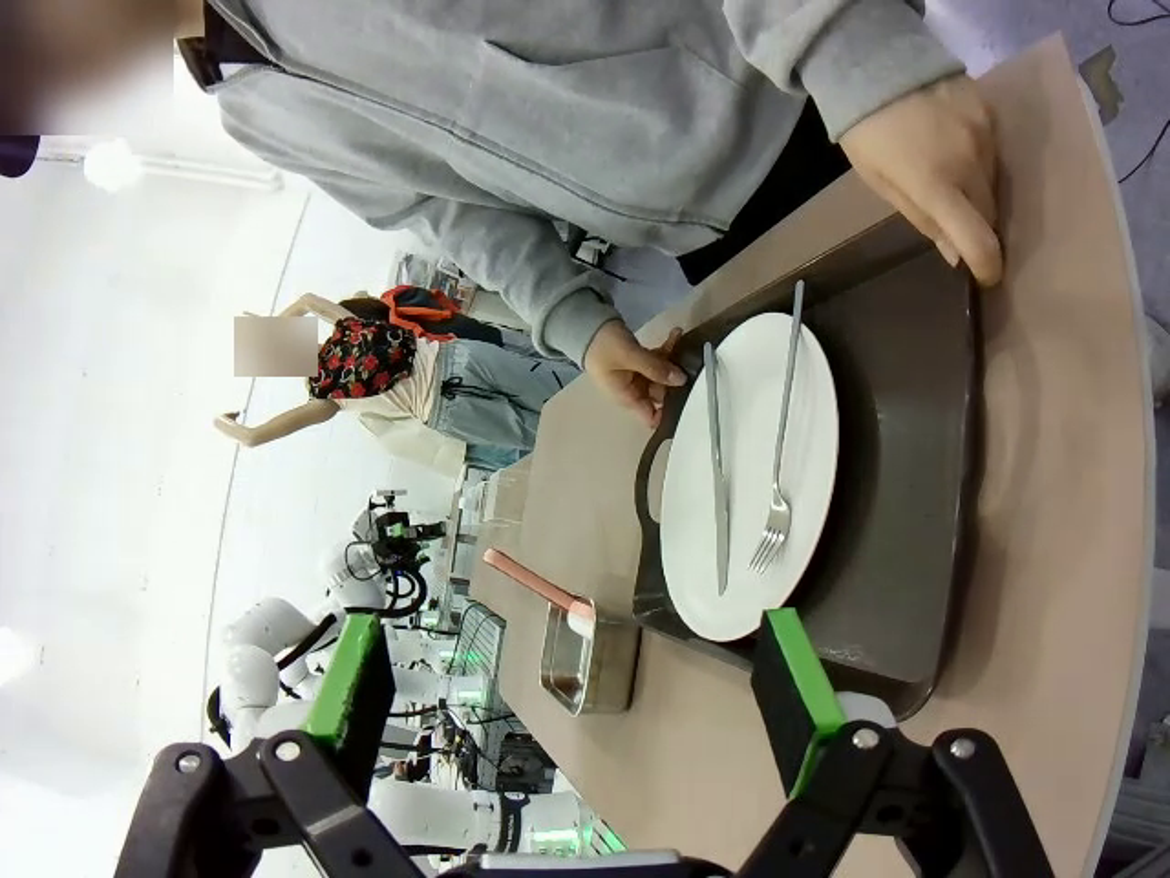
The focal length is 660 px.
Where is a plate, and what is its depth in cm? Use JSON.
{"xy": [754, 355], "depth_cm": 52.2}
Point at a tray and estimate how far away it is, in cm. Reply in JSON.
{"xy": [891, 311], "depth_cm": 38.9}
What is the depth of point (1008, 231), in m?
0.301
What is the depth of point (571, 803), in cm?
107.9
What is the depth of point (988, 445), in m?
0.301
